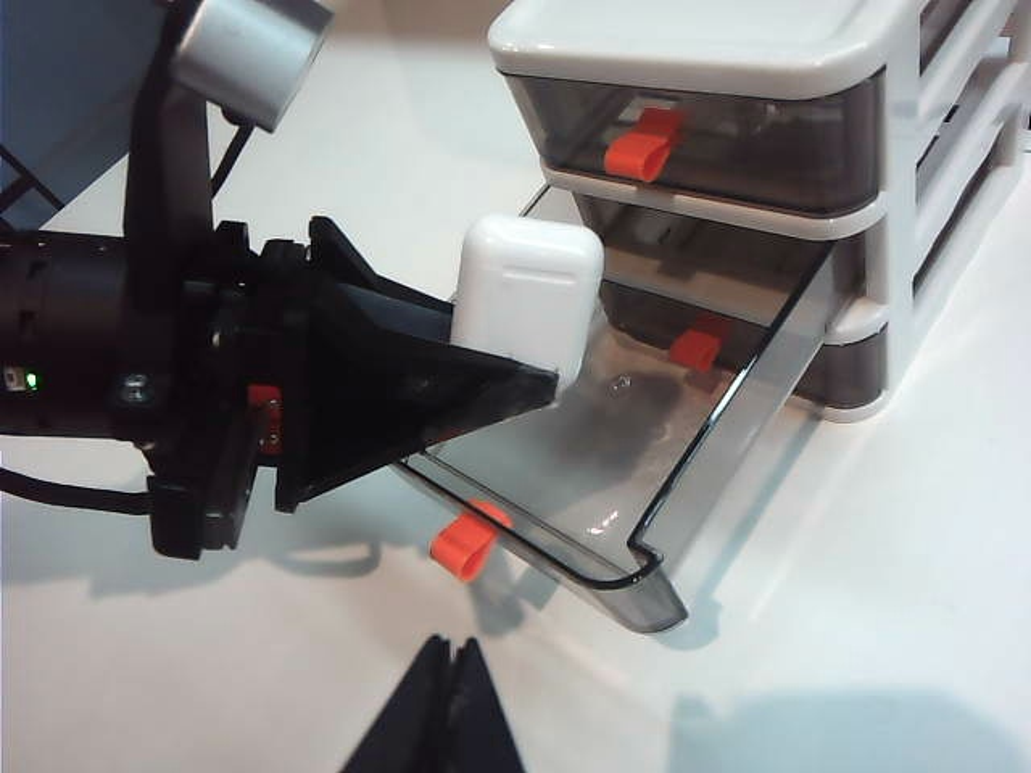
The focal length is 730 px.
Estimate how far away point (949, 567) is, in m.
0.244
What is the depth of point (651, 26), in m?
0.214
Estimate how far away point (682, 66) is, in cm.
20.1
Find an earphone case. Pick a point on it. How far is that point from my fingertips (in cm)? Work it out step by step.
Where the fingertips would meet: at (456, 669), depth: about 9.6 cm
Earphone case: at (524, 297), depth: about 21.4 cm
Ahead = object depth - fingertip depth = 21.4 - 9.6 = 11.8 cm
Right of the fingertips: about 0.9 cm
Down from the fingertips: about -6.3 cm
Distance = sqrt(ahead^2 + right^2 + down^2) = sqrt(11.8^2 + 0.9^2 + (-6.3)^2) = 13.4 cm
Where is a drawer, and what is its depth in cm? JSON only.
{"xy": [709, 453], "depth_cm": 20.2}
